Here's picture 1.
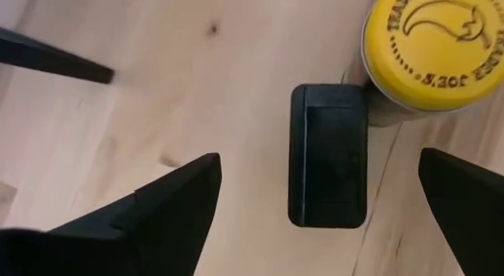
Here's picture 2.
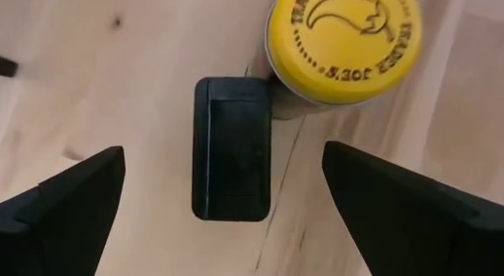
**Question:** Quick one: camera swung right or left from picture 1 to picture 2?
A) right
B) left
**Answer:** A)

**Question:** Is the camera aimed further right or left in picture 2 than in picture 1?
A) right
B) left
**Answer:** A)

